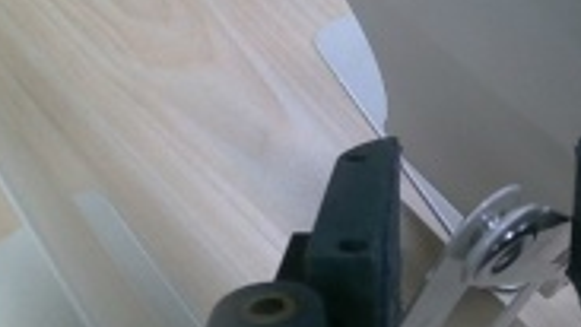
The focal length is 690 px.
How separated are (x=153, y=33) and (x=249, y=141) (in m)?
0.070

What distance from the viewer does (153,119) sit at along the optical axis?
283mm

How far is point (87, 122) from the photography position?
28.7 centimetres

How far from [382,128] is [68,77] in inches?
5.10

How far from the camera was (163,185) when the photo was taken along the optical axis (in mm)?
268

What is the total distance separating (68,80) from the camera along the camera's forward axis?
29.9 centimetres

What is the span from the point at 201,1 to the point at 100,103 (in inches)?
2.43

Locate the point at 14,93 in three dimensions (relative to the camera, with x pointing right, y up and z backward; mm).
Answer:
(-107, 28, -300)

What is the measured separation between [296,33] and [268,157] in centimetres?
6.0

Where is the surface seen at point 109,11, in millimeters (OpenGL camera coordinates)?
(-75, 65, -315)

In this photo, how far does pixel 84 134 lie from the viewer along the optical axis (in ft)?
0.934

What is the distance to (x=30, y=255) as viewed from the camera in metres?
0.263

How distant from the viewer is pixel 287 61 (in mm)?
288

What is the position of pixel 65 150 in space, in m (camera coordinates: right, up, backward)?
(-0.083, 0.005, -0.282)

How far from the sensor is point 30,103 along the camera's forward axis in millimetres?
296

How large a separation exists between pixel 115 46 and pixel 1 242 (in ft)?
0.297

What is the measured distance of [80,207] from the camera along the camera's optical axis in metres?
0.269
